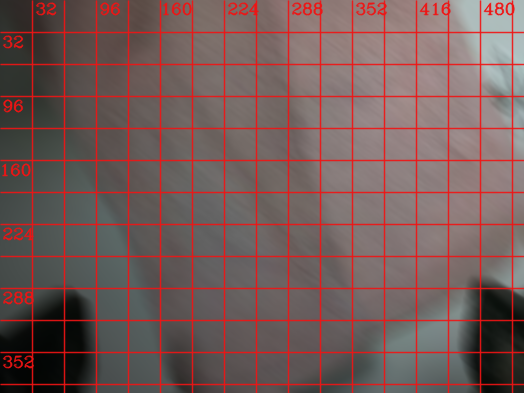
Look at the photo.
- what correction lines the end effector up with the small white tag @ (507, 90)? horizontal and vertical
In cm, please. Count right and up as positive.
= [+10.0, +3.6]
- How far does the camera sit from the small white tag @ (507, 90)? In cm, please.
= 21.0
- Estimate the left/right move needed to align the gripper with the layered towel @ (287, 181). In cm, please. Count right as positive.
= +0.6
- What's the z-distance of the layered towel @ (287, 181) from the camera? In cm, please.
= 19.6
